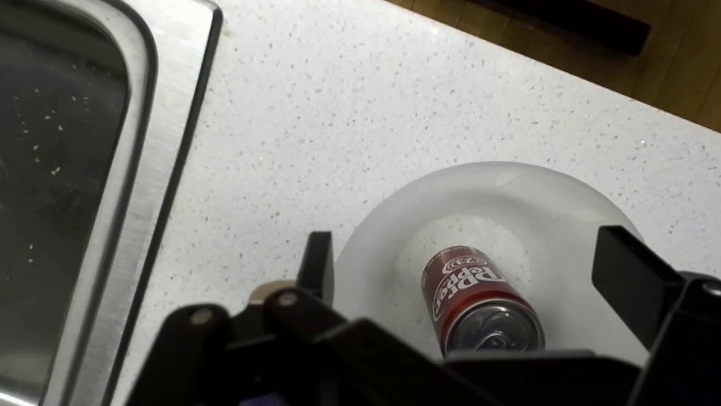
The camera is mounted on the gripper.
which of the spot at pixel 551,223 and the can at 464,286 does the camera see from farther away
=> The spot at pixel 551,223.
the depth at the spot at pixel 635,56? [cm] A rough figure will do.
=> 121 cm.
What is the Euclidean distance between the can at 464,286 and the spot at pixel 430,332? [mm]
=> 105 mm.
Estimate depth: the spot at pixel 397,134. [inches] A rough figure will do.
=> 14 in.
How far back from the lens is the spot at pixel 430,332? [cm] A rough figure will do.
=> 37 cm.
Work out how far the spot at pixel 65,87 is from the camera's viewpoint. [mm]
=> 342 mm.
